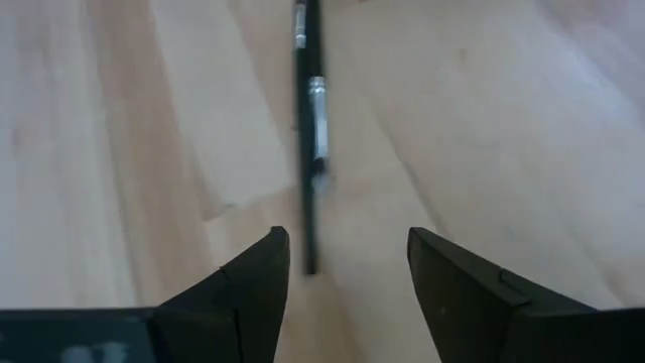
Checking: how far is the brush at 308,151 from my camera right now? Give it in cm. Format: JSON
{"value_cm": 14.2}
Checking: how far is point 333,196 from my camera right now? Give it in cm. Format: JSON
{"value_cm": 13.5}
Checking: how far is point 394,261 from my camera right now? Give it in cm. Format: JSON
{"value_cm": 12.3}
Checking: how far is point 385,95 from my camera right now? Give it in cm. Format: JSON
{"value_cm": 14.7}
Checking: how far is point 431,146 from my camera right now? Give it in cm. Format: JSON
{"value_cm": 13.6}
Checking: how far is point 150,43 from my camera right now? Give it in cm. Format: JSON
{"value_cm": 17.8}
